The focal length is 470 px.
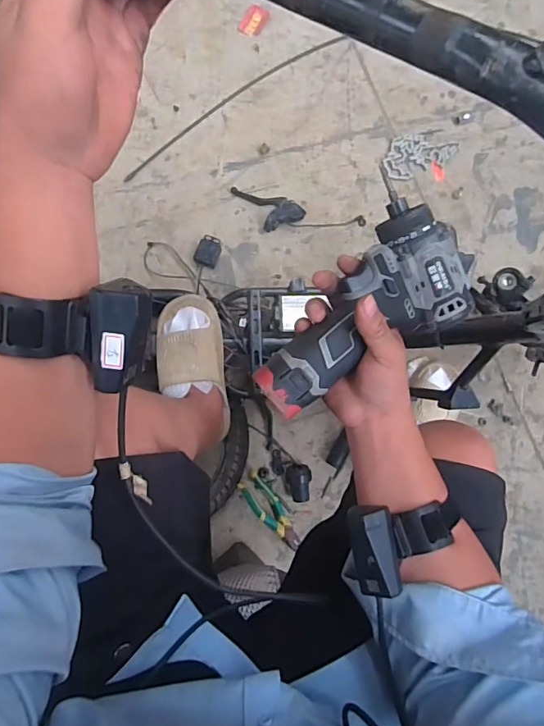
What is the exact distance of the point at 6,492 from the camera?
0.935 feet

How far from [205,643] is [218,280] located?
0.716 metres

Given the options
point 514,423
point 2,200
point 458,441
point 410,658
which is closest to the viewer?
point 2,200

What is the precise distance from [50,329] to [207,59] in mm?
1021

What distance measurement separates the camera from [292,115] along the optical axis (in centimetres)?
104.3

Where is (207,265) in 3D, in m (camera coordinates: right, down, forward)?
(-0.138, -0.209, 1.003)

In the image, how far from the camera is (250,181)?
103.0 centimetres

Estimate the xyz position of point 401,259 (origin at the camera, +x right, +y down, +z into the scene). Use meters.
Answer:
(0.107, -0.085, 0.390)

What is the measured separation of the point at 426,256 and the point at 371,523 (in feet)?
0.720

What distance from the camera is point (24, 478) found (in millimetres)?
288

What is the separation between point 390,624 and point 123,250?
2.878ft

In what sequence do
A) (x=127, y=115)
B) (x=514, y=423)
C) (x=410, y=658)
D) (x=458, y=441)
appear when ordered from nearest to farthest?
(x=127, y=115) < (x=410, y=658) < (x=458, y=441) < (x=514, y=423)

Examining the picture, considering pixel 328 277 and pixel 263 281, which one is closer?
pixel 328 277

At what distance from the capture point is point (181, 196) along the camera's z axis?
1032 millimetres

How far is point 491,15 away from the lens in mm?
1080

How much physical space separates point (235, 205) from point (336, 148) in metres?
0.261

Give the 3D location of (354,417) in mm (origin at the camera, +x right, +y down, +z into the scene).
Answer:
(74, 49, 427)

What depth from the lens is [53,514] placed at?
29.1 centimetres

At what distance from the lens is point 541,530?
0.985 m

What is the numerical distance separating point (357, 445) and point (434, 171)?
84.7 cm

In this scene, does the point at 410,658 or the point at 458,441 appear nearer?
the point at 410,658

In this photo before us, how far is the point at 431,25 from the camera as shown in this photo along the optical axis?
187 mm

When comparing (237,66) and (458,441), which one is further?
(237,66)
